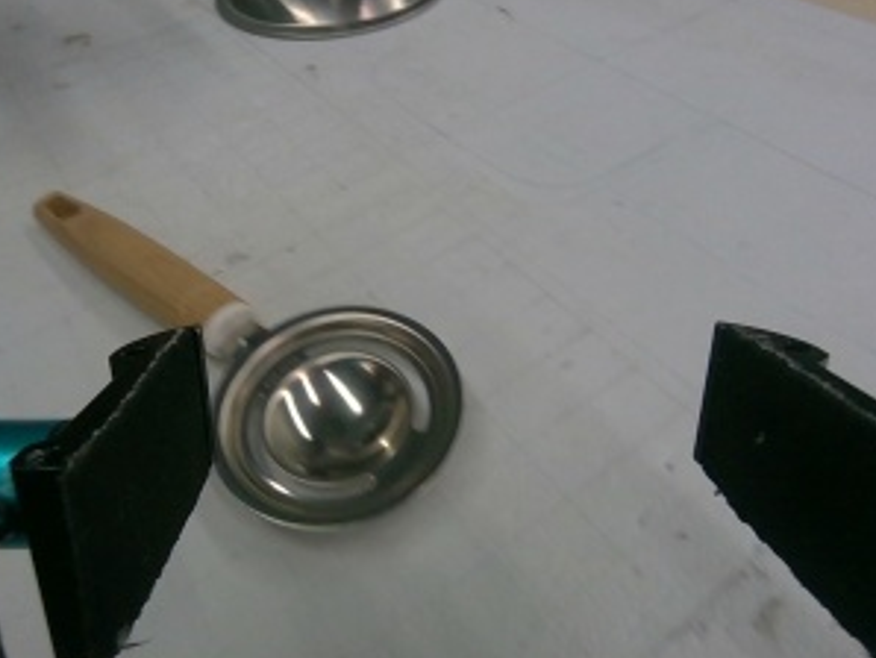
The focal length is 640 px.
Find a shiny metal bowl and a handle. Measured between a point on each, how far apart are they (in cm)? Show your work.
Shiny metal bowl: pixel (307, 16), depth: about 36.8 cm
Handle: pixel (166, 283), depth: about 20.9 cm
Difference in the image plane: about 17.0 cm
Depth difference = 36.8 - 20.9 = 15.9 cm
Distance = sqrt(difference in the image plane^2 + depth difference^2) = sqrt(17.0^2 + 15.9^2) = 23.3 cm
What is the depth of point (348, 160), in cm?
28.0
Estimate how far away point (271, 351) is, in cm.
19.7
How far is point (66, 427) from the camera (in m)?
0.07
